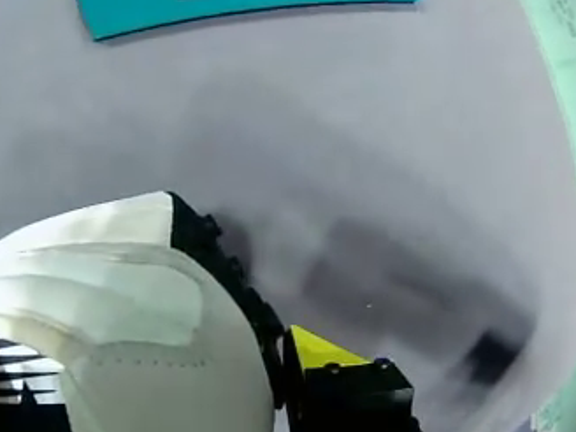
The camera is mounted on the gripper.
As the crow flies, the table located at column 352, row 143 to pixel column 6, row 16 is 37.5 centimetres.
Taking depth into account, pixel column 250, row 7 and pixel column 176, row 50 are 8.2 centimetres apart.
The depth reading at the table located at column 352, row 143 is 34.8 centimetres.
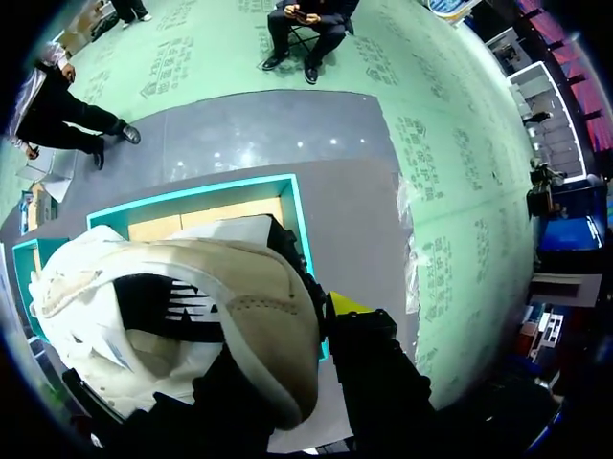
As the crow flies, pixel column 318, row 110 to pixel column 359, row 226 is 114.9 centimetres.
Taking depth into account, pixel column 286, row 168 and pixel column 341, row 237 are 19.1 centimetres apart.
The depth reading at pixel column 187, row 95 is 104.0 centimetres.
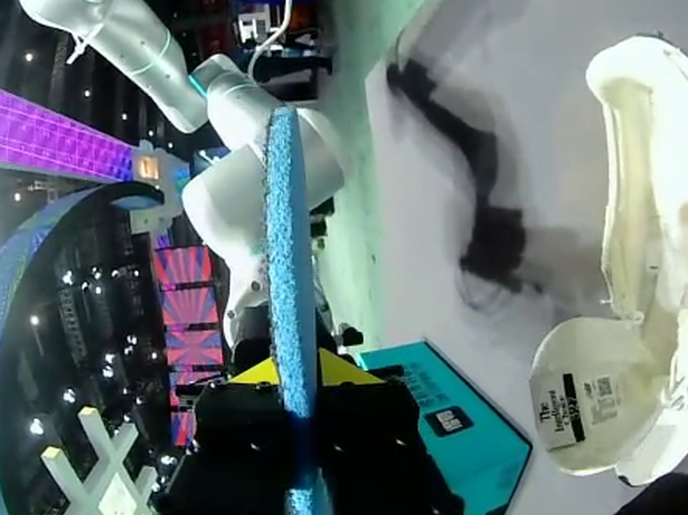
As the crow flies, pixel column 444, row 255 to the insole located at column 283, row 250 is 49.6 centimetres.
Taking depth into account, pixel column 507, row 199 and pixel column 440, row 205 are 17.8 centimetres apart.
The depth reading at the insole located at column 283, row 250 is 7.4 centimetres.
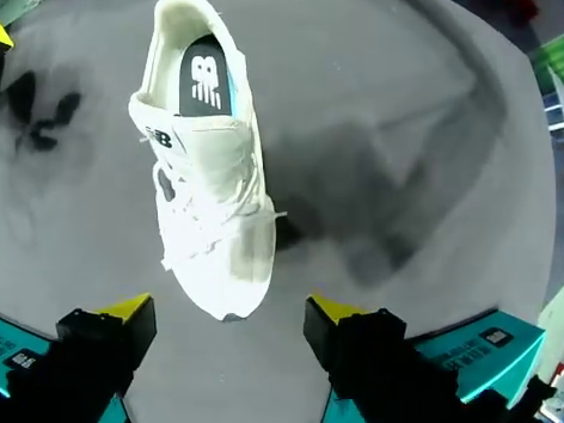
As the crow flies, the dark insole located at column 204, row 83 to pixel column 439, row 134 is 30.2 centimetres.
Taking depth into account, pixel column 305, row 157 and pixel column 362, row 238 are 11.0 centimetres apart.
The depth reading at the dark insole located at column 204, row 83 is 20.3 centimetres.
